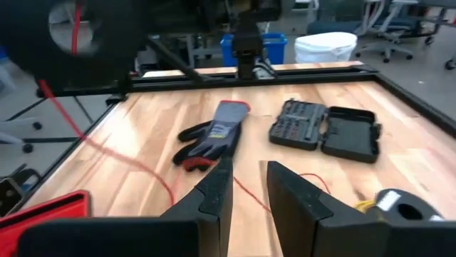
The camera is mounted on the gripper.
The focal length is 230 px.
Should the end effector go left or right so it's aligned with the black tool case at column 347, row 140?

right

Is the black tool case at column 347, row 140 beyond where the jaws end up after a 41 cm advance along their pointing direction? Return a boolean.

false

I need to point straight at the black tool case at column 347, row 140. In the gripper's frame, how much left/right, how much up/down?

20.7 cm to the right, 11.2 cm down

